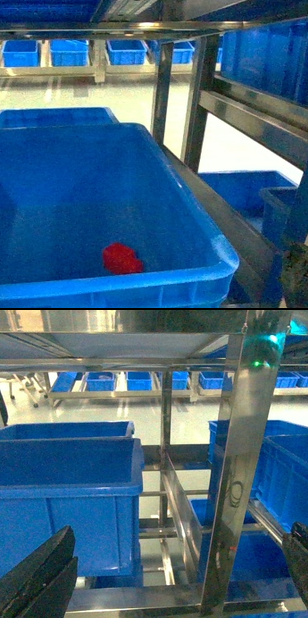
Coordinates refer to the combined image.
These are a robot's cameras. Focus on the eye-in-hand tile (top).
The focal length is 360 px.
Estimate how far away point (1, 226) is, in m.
0.655
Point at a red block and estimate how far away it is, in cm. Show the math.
Position in the image: (121, 258)
Opposite edges: (103, 258), (137, 258)
Size in the image = 137 - 103 = 34 px
True size ≈ 5.1 cm
Distance = focal length × true size / size in the image = 360 × 5.1 / 34 = 54.0 cm
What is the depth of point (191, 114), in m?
1.043
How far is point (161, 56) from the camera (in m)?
1.008
